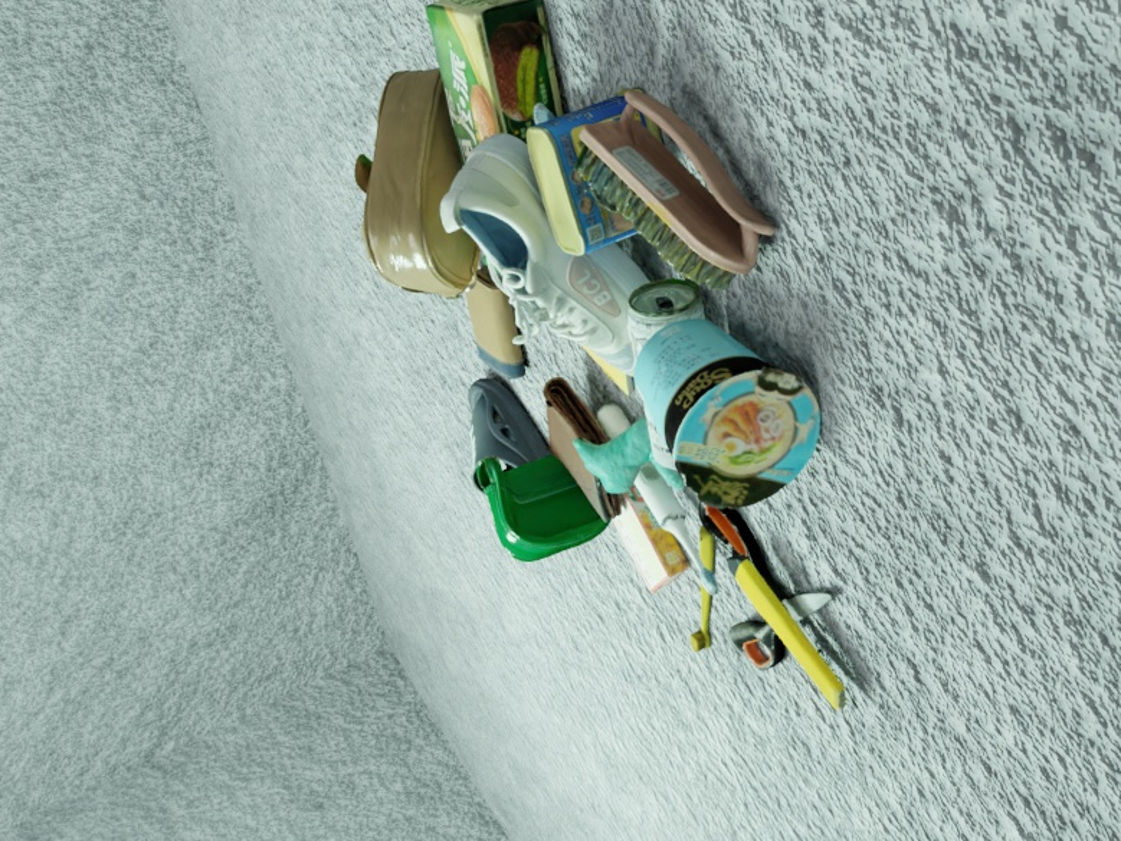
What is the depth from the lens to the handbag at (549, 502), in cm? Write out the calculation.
Edges: (495, 458), (536, 560)
Actual size across the line of sight ~ 11.5 cm
Apparent size = sqrt((536 - 495)**2 + (560 - 458)**2) = 110 px
Focal length ~ 1320 px
Distance from the camera = focal length * actual size / apparent size = 1320 * 11.5 / 110 = 138.0 cm
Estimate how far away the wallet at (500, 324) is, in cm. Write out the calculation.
Edges: (478, 270), (510, 379)
Actual size across the line of sight ~ 12.6 cm
Apparent size = sqrt((510 - 478)**2 + (379 - 270)**2) = 114 px
Distance from the camera = focal length * actual size / apparent size = 1320 * 12.6 / 114 = 145.9 cm
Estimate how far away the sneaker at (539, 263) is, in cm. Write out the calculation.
Edges: (454, 179), (632, 375)
Actual size across the line of sight ~ 20.8 cm
Apparent size = sqrt((632 - 454)**2 + (375 - 179)**2) = 265 px
Distance from the camera = focal length * actual size / apparent size = 1320 * 20.8 / 265 = 103.6 cm
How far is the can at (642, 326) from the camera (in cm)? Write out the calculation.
Edges: (642, 286), (666, 448)
Actual size across the line of sight ~ 12.9 cm
Apparent size = sqrt((666 - 642)**2 + (448 - 286)**2) = 164 px
Distance from the camera = focal length * actual size / apparent size = 1320 * 12.9 / 164 = 103.8 cm
